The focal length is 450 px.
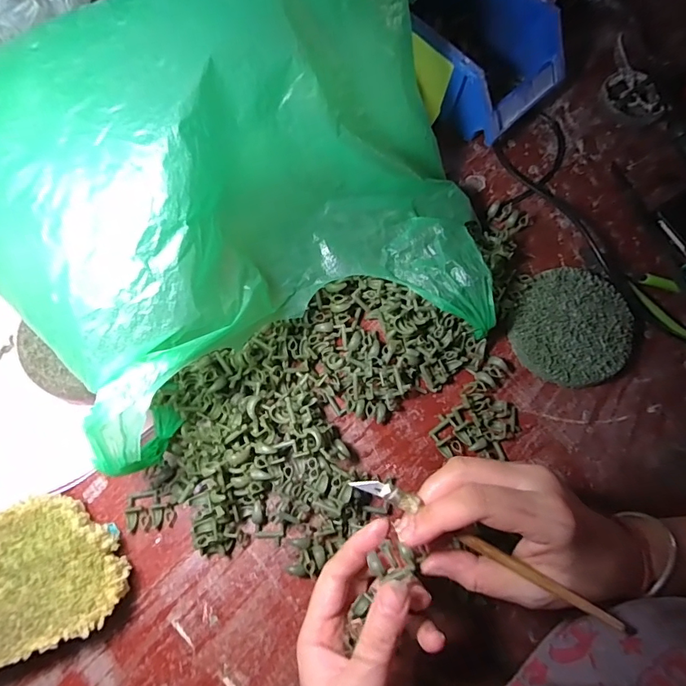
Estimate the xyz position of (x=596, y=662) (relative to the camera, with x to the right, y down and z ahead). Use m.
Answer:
(0.135, 0.170, 0.241)

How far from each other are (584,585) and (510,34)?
1.638 feet

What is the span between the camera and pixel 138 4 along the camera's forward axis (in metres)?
0.238

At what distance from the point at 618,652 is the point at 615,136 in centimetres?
48.4

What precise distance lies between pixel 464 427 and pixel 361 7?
1.015ft

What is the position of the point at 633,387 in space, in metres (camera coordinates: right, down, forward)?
(0.257, 0.039, 0.400)

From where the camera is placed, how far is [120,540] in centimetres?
33.8

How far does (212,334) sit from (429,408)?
200 millimetres

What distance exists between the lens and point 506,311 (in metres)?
0.404

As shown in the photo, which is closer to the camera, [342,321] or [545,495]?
[545,495]

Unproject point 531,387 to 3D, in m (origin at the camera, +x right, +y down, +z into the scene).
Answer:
(0.165, 0.039, 0.394)

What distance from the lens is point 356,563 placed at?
0.282m

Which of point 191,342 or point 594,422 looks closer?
point 191,342

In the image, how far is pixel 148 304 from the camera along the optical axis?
239 mm

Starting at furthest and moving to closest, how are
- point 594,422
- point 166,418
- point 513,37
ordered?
1. point 513,37
2. point 594,422
3. point 166,418

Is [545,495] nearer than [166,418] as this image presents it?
Yes

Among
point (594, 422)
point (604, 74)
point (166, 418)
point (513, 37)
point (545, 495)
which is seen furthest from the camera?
point (604, 74)

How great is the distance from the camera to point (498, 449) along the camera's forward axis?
1.229 ft

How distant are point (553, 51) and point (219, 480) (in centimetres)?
50.4

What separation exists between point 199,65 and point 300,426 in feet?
0.765

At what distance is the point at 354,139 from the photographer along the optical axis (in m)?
0.308

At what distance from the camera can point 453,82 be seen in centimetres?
41.7

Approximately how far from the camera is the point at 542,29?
442mm
